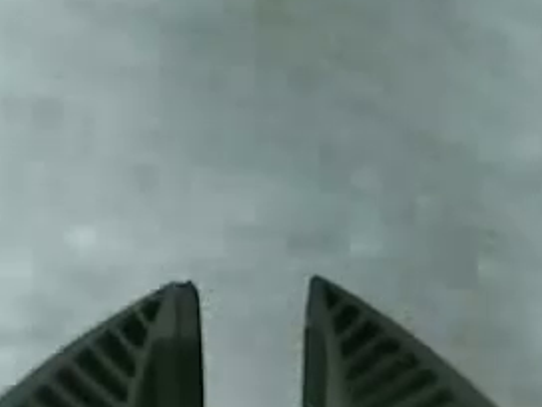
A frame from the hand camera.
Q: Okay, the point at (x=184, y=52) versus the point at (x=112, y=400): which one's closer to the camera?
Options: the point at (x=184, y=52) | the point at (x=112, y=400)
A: the point at (x=112, y=400)
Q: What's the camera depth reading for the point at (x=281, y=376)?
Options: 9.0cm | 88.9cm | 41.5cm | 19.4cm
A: 19.4cm
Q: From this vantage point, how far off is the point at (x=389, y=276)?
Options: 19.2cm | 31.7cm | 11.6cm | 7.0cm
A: 19.2cm
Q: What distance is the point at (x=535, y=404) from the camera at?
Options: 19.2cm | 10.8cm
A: 19.2cm
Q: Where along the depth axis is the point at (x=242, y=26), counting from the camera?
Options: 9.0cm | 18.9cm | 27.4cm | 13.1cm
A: 18.9cm
